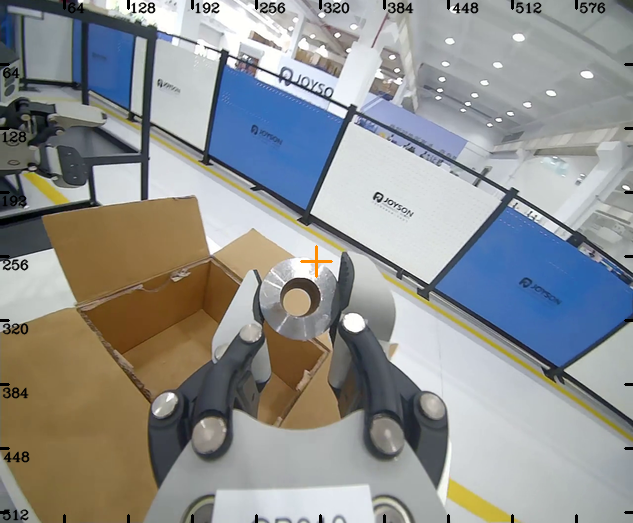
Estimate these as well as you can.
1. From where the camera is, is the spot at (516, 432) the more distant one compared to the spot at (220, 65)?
No.
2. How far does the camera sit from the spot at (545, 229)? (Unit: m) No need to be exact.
1.8 m.
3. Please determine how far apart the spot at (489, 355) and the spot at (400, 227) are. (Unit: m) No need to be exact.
1.3 m.
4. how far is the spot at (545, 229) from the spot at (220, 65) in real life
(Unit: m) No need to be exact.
3.2 m.
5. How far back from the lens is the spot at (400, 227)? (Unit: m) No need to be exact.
2.3 m.
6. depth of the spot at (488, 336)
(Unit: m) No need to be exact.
2.2 m.
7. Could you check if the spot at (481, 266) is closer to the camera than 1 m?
No.
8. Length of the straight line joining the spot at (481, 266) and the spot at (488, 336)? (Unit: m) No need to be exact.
0.7 m.
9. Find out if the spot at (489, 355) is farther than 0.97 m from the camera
Yes.
